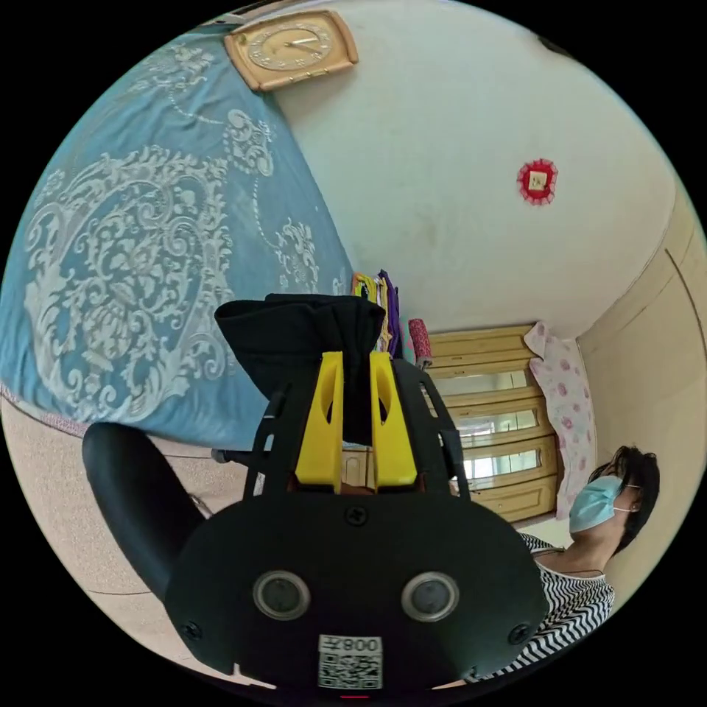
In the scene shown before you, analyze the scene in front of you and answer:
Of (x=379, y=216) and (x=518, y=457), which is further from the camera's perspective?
(x=518, y=457)

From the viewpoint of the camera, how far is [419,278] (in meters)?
1.36

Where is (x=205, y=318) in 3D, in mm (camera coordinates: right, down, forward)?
(-259, -72, 297)

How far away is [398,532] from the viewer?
0.141 feet

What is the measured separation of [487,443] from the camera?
5.343ft

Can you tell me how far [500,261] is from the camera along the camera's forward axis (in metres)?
1.12

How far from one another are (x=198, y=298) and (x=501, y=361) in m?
2.30

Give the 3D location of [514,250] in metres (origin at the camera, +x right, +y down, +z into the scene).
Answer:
(1.034, -0.717, 1.007)

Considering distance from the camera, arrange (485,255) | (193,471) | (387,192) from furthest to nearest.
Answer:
(485,255)
(387,192)
(193,471)

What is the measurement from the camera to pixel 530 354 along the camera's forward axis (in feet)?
5.65

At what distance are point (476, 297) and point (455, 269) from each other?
1.326ft

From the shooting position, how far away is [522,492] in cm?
137.4

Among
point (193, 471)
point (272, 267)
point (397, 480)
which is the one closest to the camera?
point (397, 480)

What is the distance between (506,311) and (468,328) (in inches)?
17.00

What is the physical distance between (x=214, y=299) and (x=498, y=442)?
2249 mm

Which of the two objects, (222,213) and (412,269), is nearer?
(222,213)

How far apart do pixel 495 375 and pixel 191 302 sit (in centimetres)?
226.4

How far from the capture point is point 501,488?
1.46 m

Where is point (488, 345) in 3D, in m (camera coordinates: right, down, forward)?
(1.340, -0.150, 1.852)

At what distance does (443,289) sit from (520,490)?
2.04m

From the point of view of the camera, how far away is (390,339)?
1.08 meters

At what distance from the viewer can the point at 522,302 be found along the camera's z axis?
4.877 ft

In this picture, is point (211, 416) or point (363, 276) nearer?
point (211, 416)
